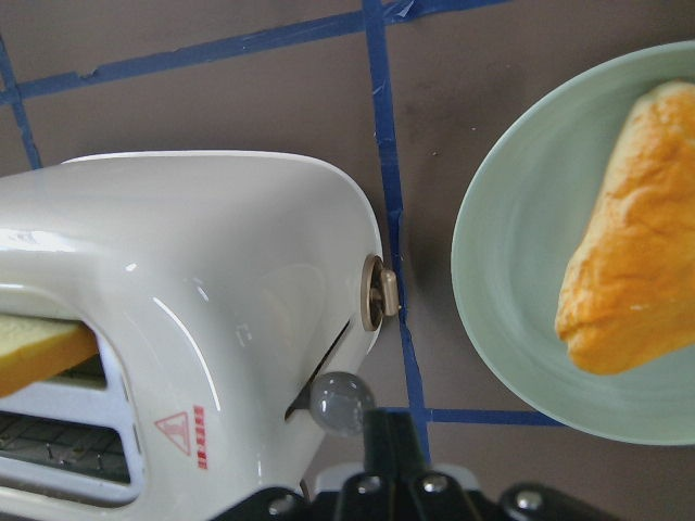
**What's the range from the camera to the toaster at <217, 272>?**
15.8 cm

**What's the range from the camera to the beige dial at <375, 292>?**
25.2 cm

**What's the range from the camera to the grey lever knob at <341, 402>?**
16.8 cm

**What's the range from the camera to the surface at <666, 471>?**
29.6 cm

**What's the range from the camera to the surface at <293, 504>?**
10.3 cm

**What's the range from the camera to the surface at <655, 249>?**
21.3 cm

